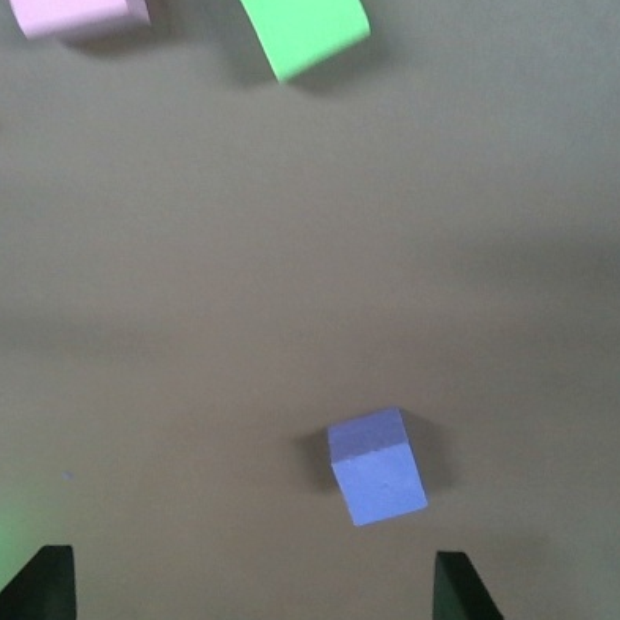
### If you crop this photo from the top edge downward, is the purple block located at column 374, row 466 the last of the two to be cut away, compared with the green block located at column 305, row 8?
Yes

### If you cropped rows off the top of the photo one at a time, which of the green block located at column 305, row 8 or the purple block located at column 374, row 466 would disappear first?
The green block

